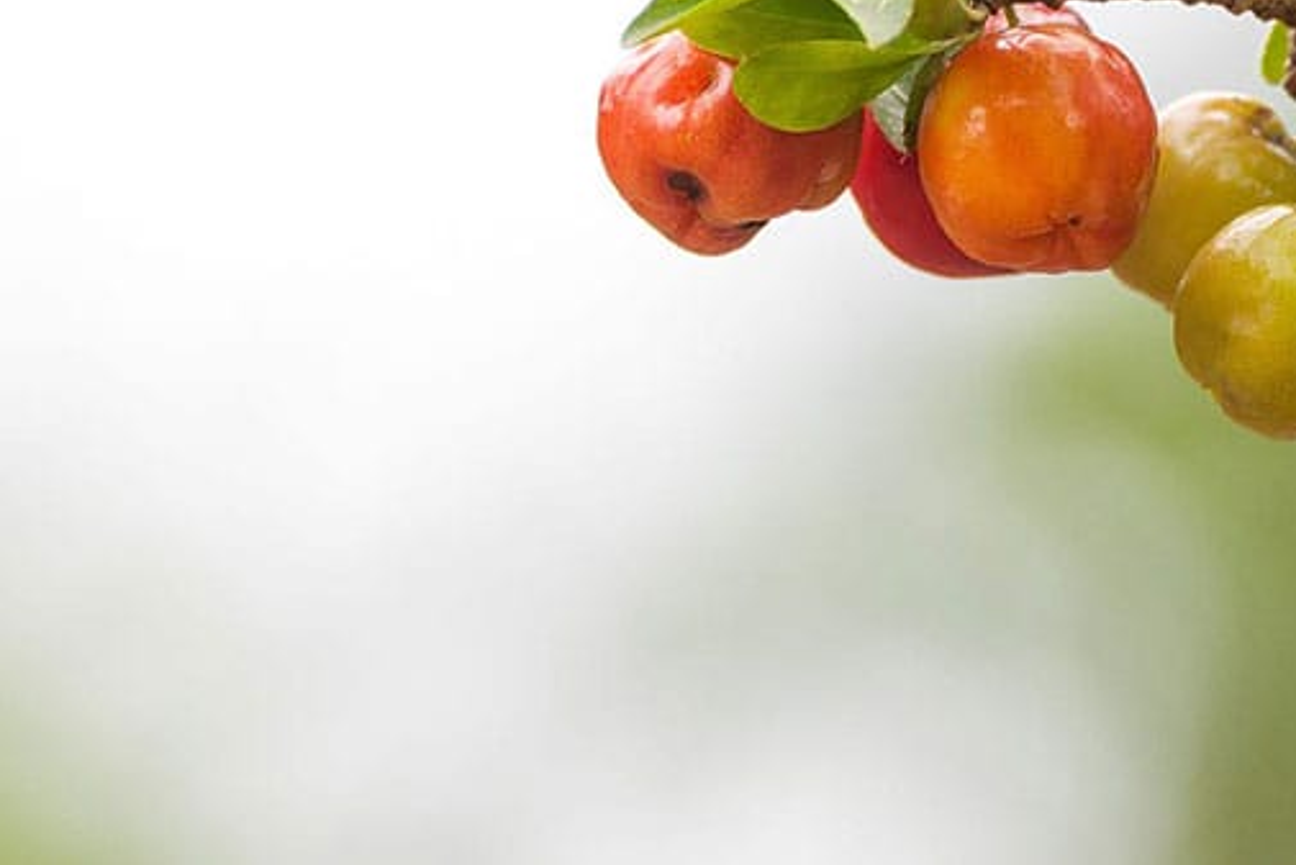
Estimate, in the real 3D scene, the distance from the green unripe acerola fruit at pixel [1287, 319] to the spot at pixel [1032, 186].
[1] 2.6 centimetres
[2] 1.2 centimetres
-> 1
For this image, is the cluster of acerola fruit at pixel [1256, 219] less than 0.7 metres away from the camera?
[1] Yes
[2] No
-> 1
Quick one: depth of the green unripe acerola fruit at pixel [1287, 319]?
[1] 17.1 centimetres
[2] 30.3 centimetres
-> 2
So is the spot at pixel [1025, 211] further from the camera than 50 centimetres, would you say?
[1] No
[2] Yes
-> 1
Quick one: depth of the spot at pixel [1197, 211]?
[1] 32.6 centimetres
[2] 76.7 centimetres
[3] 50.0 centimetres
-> 1
